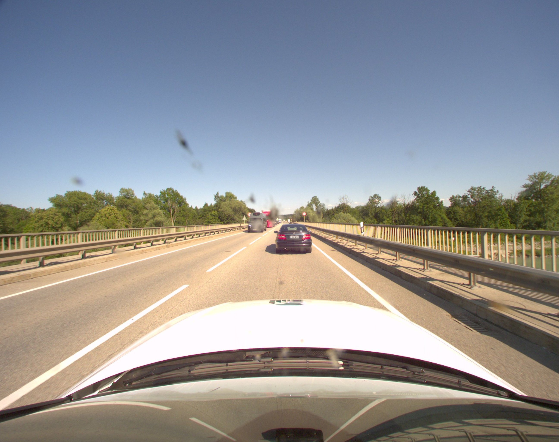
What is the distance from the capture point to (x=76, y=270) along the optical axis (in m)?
6.74

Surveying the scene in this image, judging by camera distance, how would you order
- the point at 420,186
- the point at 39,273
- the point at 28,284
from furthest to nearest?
the point at 420,186
the point at 39,273
the point at 28,284

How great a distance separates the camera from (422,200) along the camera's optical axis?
257ft

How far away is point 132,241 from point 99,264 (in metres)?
2.35

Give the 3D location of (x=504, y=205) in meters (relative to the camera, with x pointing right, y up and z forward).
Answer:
(78.30, 4.99, 73.95)

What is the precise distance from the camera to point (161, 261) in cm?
809

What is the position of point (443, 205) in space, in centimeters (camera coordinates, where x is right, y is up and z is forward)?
(5918, 515, 7713)

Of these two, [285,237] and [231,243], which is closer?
[285,237]

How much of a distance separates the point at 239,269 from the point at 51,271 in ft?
18.1

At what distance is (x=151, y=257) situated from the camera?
9.09 m

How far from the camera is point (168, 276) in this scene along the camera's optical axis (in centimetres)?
591

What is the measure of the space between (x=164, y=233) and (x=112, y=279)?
7.57 m

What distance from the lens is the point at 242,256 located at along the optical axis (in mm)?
8928

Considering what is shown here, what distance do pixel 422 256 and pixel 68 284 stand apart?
866 centimetres

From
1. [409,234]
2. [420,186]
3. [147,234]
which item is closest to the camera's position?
[409,234]

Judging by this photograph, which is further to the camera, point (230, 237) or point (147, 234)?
point (230, 237)

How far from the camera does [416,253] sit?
17.3 feet

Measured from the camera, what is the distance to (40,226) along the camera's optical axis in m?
69.8

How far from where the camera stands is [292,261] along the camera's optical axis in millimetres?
7917

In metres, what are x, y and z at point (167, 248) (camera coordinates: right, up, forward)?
(-6.59, -1.63, 11.86)

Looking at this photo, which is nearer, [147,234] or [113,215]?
[147,234]

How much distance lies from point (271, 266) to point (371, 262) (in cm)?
346

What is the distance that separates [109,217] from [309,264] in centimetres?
9234
